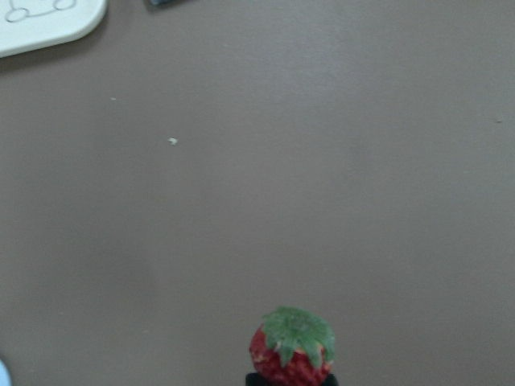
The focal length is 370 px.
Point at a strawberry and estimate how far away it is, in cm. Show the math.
Location: (292, 346)
Endpoints: (250, 346), (333, 346)
Apparent span = 333 - 250 = 83 px
Actual span ~ 3.0 cm
Distance from the camera = focal length * actual span / apparent span = 370 * 3.0 / 83 = 13.4 cm
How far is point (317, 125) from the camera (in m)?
0.26
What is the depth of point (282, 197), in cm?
25.4
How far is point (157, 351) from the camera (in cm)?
23.9
